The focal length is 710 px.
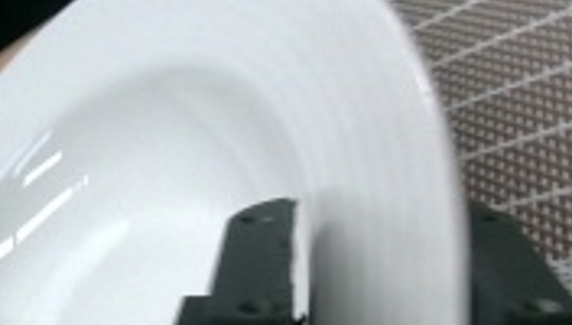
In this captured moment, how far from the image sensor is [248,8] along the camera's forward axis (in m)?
0.16

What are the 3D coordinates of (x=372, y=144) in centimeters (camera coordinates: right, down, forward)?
(1.2, -0.2, 9.4)

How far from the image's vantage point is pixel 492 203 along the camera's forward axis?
12.5cm

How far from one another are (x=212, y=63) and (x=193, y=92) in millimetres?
13

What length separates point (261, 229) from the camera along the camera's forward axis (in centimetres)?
9.5

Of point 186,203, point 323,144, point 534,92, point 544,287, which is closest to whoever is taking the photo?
point 544,287

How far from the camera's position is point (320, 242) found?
97 mm

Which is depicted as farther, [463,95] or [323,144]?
[463,95]

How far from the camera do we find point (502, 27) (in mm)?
144

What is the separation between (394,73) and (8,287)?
6.45 inches

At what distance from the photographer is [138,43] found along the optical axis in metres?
0.19

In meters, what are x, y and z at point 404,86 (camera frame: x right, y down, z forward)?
(0.015, -0.010, 0.092)

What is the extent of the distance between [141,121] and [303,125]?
8.8 centimetres

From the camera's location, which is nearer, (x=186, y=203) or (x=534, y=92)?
(x=534, y=92)

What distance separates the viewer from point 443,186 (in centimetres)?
8.2

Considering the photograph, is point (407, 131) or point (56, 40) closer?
point (407, 131)

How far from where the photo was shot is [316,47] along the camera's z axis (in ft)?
0.40

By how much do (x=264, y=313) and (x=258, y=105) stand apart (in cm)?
8.1

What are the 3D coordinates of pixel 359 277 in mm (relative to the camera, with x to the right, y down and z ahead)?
(9, 15, 88)

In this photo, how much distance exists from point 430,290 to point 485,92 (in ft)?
0.23

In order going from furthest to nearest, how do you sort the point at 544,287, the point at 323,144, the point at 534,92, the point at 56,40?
the point at 56,40, the point at 534,92, the point at 323,144, the point at 544,287

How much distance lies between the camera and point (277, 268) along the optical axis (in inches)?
3.30
